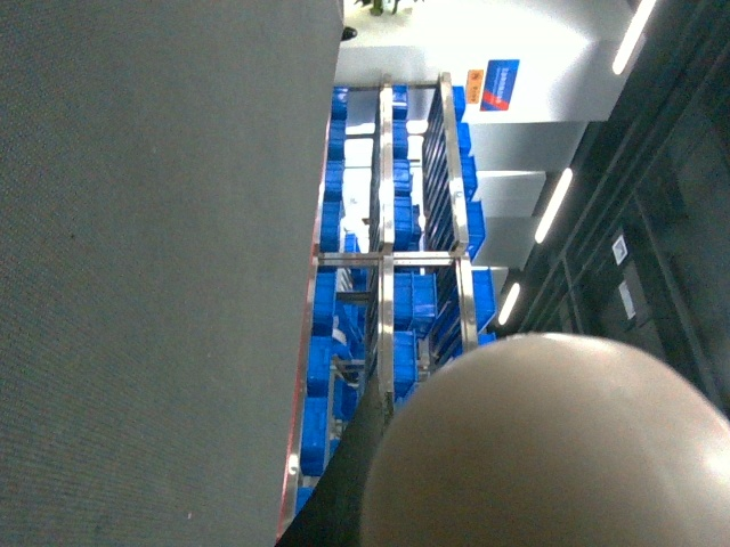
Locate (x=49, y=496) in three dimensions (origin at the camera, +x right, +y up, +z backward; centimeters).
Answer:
(-15.1, -9.9, -21.1)

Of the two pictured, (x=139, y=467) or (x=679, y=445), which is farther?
(x=139, y=467)

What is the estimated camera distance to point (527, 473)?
0.07 m

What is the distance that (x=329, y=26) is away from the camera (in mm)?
999

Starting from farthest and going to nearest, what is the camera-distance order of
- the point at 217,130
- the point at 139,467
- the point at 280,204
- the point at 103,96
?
1. the point at 280,204
2. the point at 217,130
3. the point at 139,467
4. the point at 103,96

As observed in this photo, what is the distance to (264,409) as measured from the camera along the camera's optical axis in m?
0.57

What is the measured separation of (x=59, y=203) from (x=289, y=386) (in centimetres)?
52.7

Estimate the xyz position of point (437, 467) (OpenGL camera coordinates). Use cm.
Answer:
(1.0, -3.0, -7.5)

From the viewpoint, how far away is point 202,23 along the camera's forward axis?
0.36 meters

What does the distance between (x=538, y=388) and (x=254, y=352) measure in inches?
19.19

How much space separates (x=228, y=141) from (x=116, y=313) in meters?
0.23

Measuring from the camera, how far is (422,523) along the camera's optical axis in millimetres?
72

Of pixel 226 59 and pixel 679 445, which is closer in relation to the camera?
pixel 679 445

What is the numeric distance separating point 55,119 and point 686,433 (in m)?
0.26

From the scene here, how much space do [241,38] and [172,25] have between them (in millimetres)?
161

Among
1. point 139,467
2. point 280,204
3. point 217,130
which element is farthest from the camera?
point 280,204

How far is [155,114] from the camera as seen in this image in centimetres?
29.5

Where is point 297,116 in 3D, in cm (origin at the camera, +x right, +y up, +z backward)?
(-12.3, 26.5, -72.2)

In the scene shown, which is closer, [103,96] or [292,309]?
[103,96]

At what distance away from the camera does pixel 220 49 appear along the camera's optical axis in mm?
405

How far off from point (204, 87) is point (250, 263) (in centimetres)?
19.3

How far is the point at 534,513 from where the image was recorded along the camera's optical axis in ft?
0.21

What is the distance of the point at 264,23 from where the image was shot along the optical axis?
1.768ft
